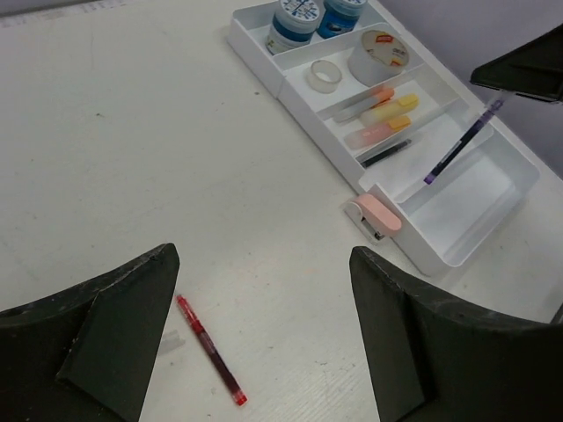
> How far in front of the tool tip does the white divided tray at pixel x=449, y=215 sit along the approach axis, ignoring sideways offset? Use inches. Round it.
9 in
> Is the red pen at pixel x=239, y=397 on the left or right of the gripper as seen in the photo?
left
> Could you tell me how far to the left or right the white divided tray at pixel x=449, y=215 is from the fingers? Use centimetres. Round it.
right 25 cm
